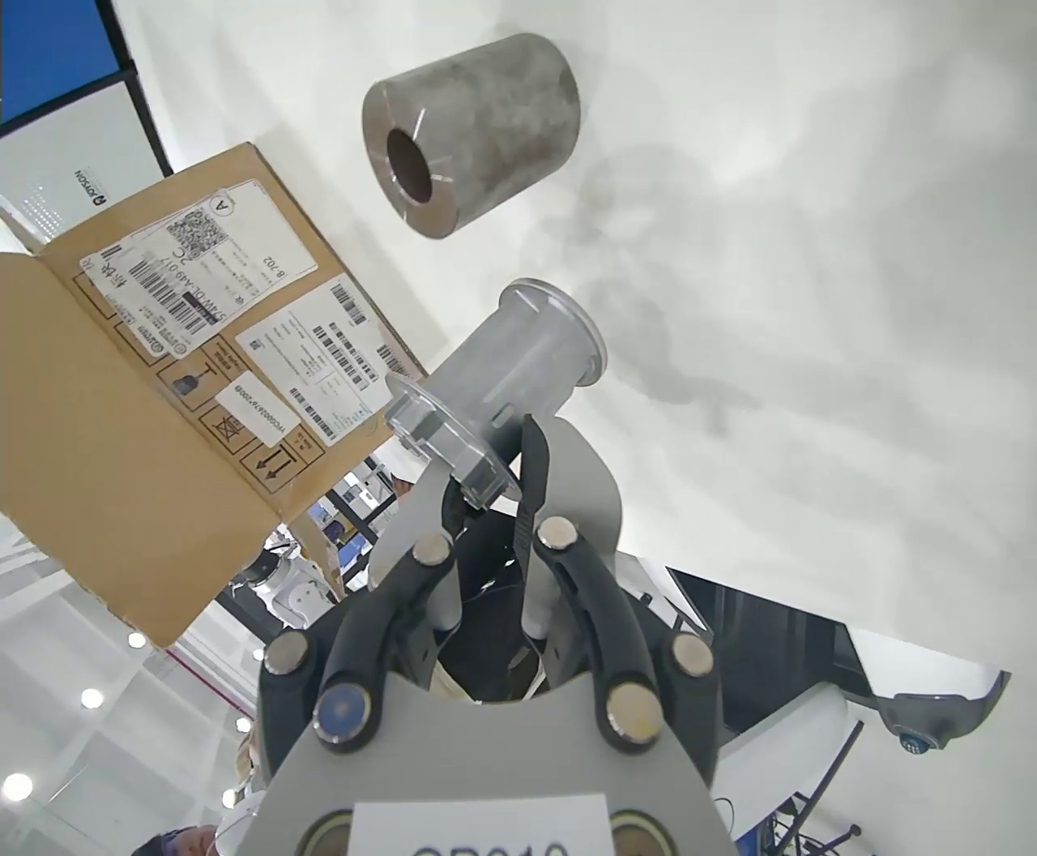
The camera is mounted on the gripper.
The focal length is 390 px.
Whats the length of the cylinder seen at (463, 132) 0.060m
